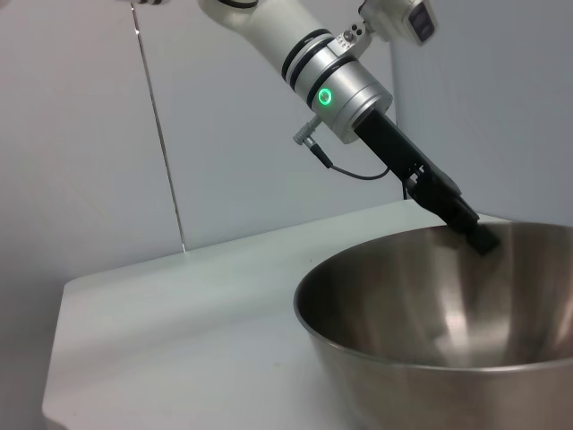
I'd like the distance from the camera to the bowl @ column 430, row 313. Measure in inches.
18.4 inches.
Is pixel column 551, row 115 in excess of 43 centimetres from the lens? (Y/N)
Y.
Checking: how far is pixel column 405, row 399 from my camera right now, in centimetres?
28.7 centimetres.
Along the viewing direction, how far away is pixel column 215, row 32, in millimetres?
823 millimetres.
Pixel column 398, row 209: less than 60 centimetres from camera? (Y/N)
N.
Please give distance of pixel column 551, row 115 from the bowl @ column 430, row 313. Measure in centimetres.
32.4 centimetres.
